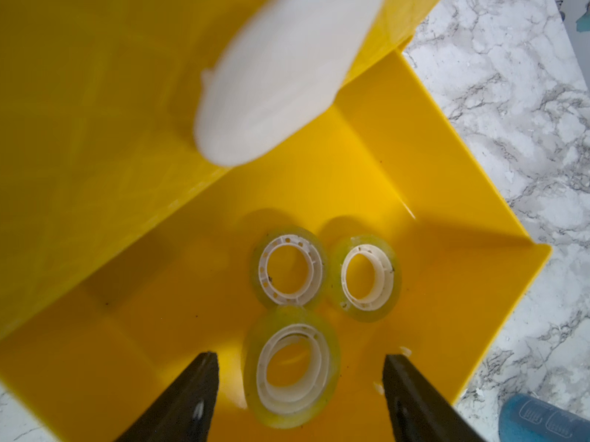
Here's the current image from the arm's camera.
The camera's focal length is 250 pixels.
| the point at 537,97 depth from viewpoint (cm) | 33 |
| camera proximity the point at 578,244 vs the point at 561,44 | point at 578,244 |
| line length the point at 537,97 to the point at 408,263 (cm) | 32 |
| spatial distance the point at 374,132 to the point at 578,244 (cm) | 34 |
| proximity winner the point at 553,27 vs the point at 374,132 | point at 374,132 |
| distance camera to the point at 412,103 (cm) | 16 |
